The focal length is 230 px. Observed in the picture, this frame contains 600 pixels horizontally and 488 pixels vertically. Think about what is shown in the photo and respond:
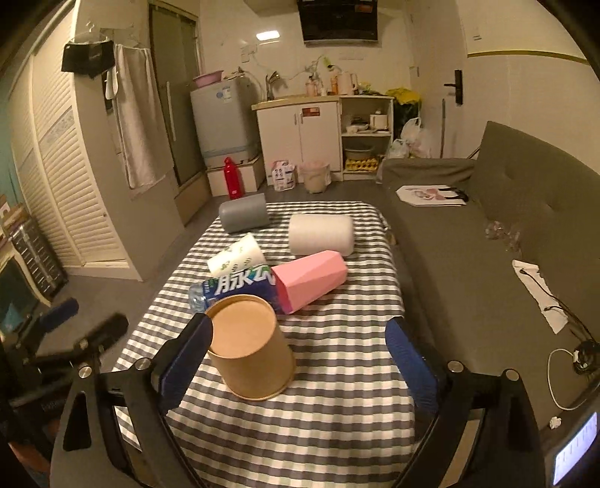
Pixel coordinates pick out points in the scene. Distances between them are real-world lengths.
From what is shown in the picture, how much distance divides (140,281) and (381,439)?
1.453 meters

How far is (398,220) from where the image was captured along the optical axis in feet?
2.970

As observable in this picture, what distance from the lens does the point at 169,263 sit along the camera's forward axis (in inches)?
50.36

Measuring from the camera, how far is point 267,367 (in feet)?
0.606

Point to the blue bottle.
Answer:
(240, 289)

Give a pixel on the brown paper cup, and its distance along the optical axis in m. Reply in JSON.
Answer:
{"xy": [249, 351], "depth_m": 0.171}

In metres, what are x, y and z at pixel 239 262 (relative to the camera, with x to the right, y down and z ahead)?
(-0.088, 0.014, 0.323)

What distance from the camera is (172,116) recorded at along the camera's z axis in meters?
1.360

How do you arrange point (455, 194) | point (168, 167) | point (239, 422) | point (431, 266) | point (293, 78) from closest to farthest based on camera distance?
point (239, 422) < point (431, 266) < point (455, 194) < point (168, 167) < point (293, 78)

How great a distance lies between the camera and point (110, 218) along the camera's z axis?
89.3 cm

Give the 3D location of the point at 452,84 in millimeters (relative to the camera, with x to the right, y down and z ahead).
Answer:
(1011, -1120, 967)

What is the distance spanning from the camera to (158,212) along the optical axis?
1.311 metres

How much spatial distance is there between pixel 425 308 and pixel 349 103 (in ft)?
6.334

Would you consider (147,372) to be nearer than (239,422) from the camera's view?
Yes

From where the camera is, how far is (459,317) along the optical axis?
0.462 meters

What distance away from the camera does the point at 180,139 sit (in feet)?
5.051

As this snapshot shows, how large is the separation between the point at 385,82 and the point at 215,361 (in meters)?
2.503

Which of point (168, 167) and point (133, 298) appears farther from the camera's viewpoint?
point (168, 167)

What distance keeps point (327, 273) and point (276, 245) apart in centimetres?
17.0
